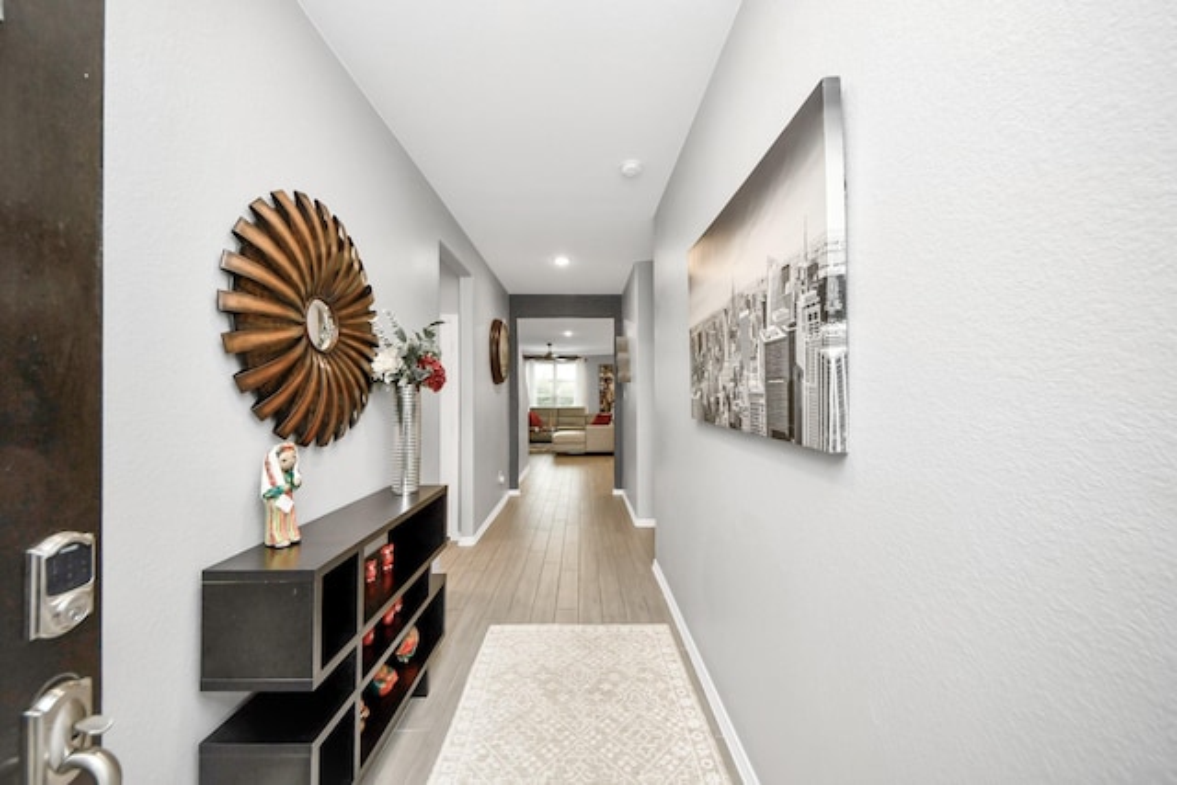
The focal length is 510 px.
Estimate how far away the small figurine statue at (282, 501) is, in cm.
143.5
